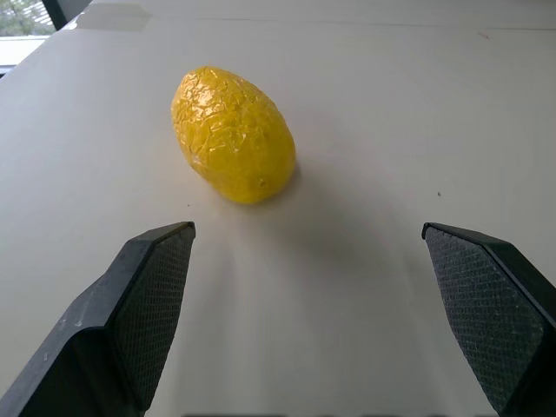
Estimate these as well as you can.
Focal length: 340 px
The z-distance from the camera to pixel (457, 269) is 8.4 centimeters.
The z-distance from the camera to pixel (522, 393) is 6.1 centimeters.
The z-distance from the camera to pixel (319, 239) is 14.1 centimeters.
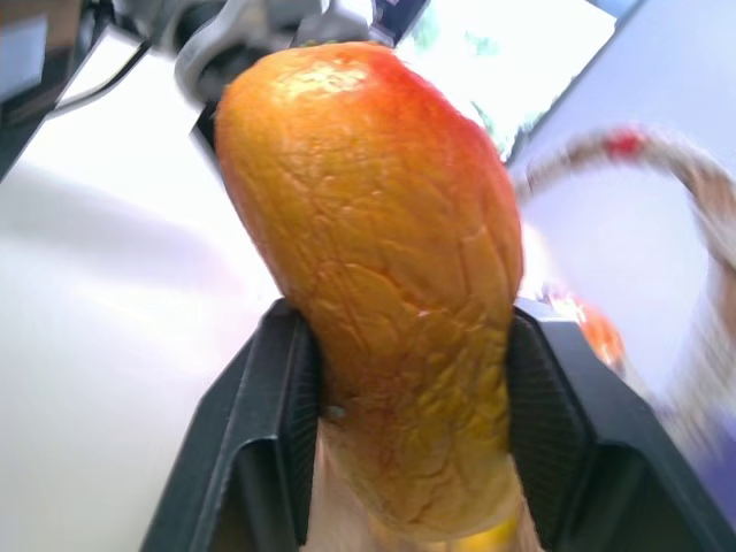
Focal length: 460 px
The z-distance from the camera to pixel (384, 119) is 6.8 centimeters.
The z-distance from the camera to pixel (319, 266) is 6.8 centimeters.
The z-distance from the camera to pixel (498, 455) is 7.9 centimeters.
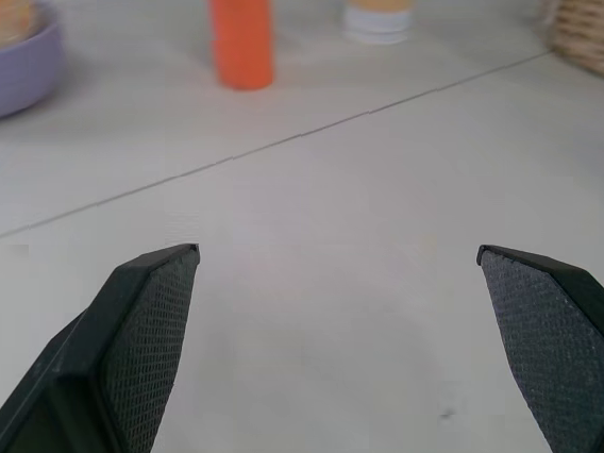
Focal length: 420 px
The z-distance from the camera to pixel (566, 266) is 7.9 centimeters.
The z-distance from the camera to pixel (373, 136) is 28.9 centimeters.
The z-distance from the camera to pixel (254, 102) is 32.0 centimeters.
